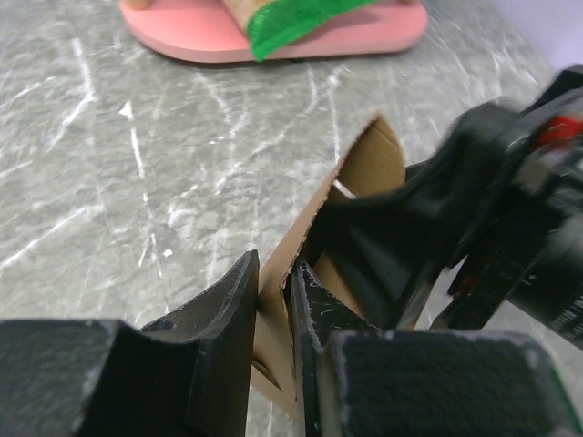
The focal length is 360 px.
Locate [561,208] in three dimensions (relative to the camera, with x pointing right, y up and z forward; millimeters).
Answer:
(75, 3, 98)

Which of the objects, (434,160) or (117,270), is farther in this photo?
(117,270)

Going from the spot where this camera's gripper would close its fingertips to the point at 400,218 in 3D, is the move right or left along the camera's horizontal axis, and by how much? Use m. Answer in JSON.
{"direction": "right", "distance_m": 0.047}

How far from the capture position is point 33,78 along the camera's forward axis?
0.348 meters

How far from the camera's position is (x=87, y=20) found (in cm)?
40.5

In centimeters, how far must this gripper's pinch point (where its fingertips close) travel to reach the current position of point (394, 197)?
5.5

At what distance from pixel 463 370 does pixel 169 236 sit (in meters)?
0.281

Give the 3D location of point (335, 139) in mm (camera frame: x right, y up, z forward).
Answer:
(48, 85, 376)

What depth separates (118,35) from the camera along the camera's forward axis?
0.401 meters

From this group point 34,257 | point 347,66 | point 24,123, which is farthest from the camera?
point 347,66

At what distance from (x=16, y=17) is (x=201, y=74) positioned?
8.26 inches

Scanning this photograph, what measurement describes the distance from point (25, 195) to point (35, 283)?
0.262 feet

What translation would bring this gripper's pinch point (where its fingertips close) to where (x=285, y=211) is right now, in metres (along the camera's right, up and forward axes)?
(0.002, 0.026, 0.170)

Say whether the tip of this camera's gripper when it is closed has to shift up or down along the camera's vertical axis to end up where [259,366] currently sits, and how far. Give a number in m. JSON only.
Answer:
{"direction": "down", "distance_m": 0.053}

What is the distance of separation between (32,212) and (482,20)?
26.47 inches

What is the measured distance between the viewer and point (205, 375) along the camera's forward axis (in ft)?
0.196

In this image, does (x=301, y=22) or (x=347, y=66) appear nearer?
(x=301, y=22)

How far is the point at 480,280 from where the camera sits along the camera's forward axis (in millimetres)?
124

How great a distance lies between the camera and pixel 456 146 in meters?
0.102

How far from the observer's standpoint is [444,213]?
115 millimetres

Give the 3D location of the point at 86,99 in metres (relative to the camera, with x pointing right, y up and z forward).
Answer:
(-0.199, 0.119, 0.345)

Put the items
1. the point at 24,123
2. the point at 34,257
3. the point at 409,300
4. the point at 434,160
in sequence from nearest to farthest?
the point at 434,160 → the point at 409,300 → the point at 34,257 → the point at 24,123

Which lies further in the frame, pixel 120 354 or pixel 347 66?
pixel 347 66

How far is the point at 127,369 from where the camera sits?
0.129 ft

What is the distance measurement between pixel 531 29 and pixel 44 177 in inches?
29.08

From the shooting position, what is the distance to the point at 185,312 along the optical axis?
86mm

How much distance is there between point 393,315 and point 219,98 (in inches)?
12.11
